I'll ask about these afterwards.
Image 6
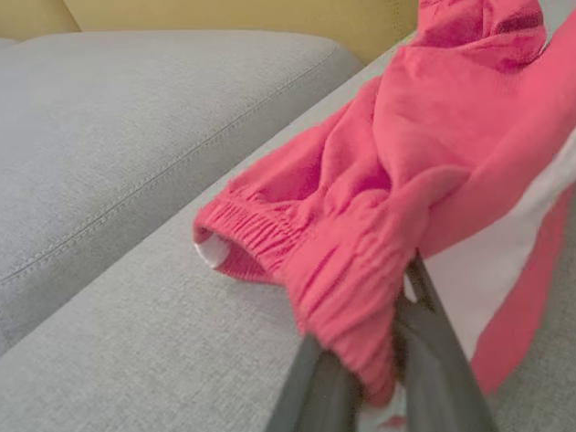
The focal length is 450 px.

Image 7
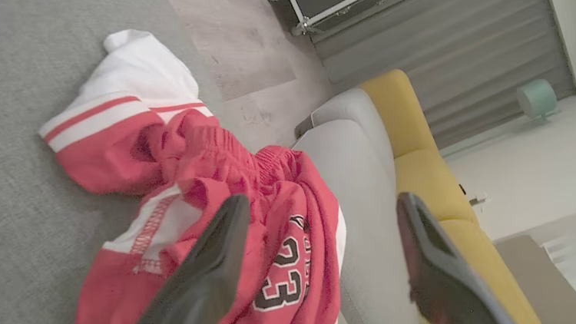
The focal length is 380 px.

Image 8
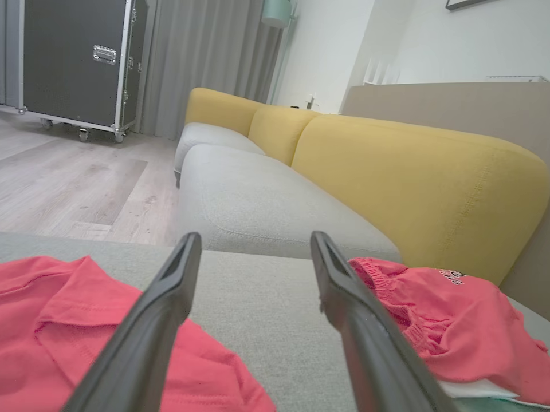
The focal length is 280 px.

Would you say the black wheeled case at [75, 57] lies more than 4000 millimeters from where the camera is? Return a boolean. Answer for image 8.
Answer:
false
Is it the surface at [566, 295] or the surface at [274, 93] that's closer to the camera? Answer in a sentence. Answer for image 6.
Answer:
The surface at [566, 295] sits closer.
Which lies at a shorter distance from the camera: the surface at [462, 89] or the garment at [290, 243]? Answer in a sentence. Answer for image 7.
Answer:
The garment at [290, 243] is closer.
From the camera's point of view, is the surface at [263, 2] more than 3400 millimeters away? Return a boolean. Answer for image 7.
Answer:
false
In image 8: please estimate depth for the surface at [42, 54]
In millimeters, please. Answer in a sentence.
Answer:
The camera is 1859 millimeters from the surface at [42, 54].
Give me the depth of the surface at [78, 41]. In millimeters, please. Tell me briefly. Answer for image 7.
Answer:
Around 234 millimeters.
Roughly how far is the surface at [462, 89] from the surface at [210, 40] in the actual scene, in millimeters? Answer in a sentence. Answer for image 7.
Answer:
It comes to 2714 millimeters.
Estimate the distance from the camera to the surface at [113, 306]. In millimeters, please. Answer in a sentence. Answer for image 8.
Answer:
That's 183 millimeters.
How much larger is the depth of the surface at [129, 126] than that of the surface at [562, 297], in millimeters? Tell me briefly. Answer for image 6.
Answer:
About 374 millimeters.
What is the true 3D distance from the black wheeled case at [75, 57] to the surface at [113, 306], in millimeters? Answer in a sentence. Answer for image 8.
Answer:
I'd say 2479 millimeters.
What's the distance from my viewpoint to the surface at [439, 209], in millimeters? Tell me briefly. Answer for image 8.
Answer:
About 754 millimeters.
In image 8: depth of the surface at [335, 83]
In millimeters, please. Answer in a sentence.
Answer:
The camera is 1985 millimeters from the surface at [335, 83].
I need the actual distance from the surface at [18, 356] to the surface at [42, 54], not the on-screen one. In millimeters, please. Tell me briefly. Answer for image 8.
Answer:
Somewhere around 2563 millimeters.
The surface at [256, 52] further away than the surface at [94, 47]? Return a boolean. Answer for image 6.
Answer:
false
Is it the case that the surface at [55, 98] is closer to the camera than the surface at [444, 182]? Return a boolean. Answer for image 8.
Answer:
false
